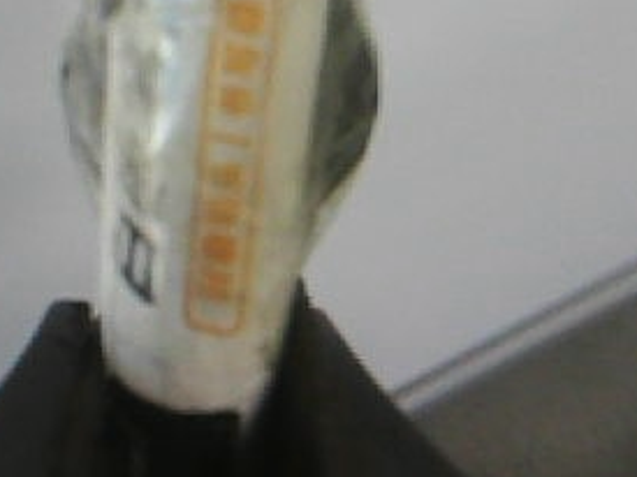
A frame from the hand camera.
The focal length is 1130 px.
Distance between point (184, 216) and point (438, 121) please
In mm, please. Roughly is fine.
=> 171
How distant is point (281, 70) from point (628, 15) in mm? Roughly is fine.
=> 187
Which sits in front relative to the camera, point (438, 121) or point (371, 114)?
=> point (371, 114)
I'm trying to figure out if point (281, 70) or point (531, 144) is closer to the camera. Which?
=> point (281, 70)
